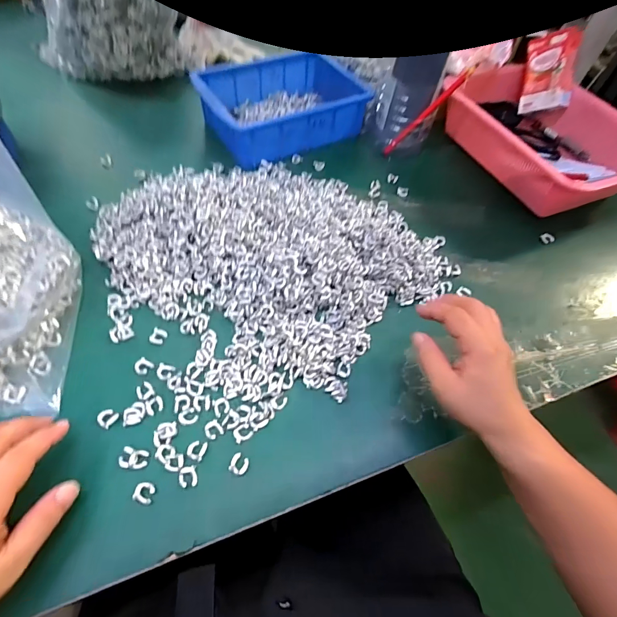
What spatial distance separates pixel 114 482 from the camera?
0.287 metres

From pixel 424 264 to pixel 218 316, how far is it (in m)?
0.254

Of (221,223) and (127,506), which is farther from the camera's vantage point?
(221,223)

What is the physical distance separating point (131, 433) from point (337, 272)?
0.256 m

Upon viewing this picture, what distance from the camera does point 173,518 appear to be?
10.98 inches

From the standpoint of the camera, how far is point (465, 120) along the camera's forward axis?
548 millimetres

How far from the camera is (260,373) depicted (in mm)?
346

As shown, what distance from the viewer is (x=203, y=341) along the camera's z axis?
364 millimetres

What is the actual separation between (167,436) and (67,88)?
673 mm

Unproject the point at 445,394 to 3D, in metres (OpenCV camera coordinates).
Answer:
(0.112, 0.070, 0.283)

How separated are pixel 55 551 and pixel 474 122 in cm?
70.1

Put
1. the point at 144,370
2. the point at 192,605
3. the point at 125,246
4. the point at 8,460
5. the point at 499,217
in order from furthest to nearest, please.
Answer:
the point at 499,217, the point at 125,246, the point at 144,370, the point at 192,605, the point at 8,460

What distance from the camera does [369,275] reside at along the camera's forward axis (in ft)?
1.340

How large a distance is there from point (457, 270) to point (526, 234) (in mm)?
137

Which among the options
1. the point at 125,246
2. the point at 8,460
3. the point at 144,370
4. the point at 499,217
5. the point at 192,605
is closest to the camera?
the point at 8,460

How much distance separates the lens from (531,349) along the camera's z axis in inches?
15.08

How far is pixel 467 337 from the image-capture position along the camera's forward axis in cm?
28.1

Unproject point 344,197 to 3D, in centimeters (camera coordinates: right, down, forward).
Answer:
(5.0, -15.5, 48.8)

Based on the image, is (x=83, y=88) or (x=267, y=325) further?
(x=83, y=88)

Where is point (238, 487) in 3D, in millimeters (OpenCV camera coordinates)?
(-59, 151, 294)

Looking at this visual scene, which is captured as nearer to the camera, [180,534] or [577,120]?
[180,534]

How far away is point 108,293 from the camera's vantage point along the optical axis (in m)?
0.387

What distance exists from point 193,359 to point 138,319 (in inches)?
3.18
